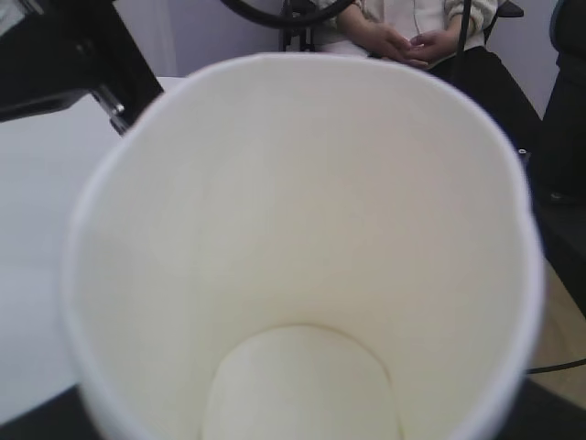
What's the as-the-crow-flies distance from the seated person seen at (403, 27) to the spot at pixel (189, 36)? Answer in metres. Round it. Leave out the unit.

0.60

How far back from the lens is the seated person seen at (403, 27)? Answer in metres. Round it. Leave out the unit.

1.29

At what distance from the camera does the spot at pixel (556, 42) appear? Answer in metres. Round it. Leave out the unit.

0.36

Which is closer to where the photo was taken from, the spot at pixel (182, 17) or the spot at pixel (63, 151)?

spot at pixel (63, 151)

